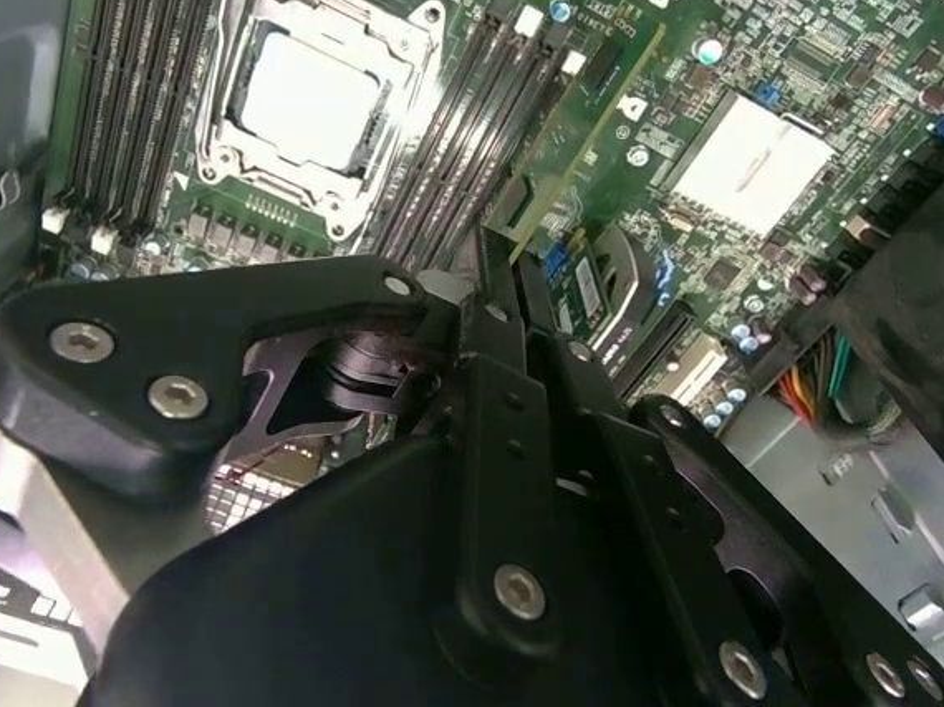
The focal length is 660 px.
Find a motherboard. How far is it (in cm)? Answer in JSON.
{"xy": [673, 101], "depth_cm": 24.3}
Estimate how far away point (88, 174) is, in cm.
26.8
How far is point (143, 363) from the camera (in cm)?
7.3
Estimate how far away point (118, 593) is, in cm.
6.1
